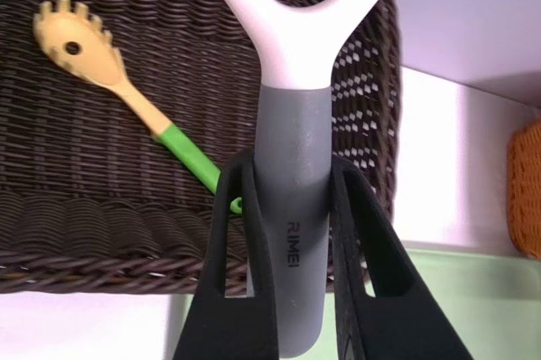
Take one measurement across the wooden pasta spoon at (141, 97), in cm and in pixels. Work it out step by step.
True size ≈ 14.4 cm
Endpoints: (40, 8), (212, 160)
Size in the image = √((212 − 40)² + (160 − 8)²) = 230 px
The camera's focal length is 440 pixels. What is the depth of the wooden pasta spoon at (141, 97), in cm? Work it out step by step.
Depth = focal length × true size ÷ size in the image = 440 × 14.4 ÷ 230 = 27.5 cm
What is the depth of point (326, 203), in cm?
15.1
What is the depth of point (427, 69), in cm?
41.9
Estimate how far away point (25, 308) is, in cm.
26.3
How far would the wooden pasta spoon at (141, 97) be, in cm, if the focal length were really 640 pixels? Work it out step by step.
Depth = focal length × true size ÷ size in the image = 640 × 14.4 ÷ 230 = 40.1 cm
